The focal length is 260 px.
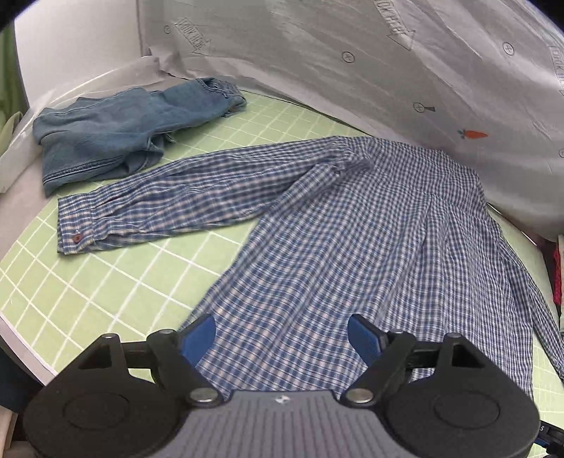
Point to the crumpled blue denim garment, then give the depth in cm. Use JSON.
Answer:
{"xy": [116, 137], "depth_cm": 29.6}

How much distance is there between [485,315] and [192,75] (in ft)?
2.870

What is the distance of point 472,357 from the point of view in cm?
7.2

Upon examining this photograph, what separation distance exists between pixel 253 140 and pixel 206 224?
21.8 centimetres

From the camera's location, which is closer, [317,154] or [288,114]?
[317,154]

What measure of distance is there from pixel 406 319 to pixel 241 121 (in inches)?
17.89

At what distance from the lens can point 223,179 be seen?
340 mm

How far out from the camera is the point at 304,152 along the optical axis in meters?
0.426

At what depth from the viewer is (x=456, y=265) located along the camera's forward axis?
36.4 cm

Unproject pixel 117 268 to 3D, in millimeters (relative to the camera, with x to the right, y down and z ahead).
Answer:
(-184, 16, 251)

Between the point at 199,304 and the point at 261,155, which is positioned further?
the point at 261,155

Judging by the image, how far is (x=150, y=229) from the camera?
27.9 centimetres

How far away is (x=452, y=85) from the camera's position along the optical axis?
37.3cm

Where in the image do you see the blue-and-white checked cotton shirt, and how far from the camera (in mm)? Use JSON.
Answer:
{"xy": [353, 229], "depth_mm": 364}

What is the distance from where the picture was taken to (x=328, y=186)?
0.383 m

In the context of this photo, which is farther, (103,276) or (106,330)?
(103,276)

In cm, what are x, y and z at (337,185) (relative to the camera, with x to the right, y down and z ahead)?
(8.6, -11.0, 40.0)

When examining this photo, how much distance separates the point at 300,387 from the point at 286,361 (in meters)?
0.029

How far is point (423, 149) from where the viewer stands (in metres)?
0.512
